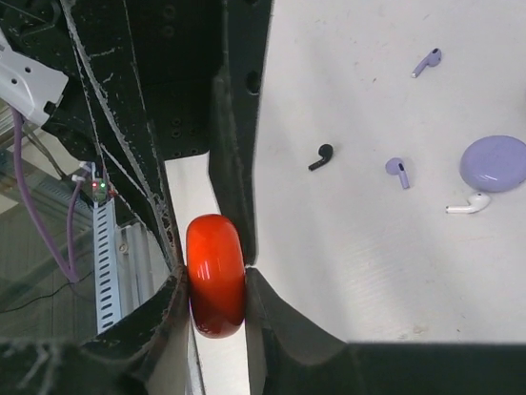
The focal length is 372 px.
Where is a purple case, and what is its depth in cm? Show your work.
Position in the image: (494, 164)
Endpoints: (492, 136), (492, 193)
Size in pixels = 193 - 136 = 57 px
Actual size ~ 4.9 cm
Depth = focal length * actual size / size in pixels = 372 * 4.9 / 57 = 32.0 cm
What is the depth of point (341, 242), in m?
0.356
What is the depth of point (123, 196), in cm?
19.2
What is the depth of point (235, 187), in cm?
16.8
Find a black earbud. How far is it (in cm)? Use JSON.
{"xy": [323, 156], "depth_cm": 39.0}
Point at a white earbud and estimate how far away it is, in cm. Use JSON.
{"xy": [479, 202], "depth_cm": 30.6}
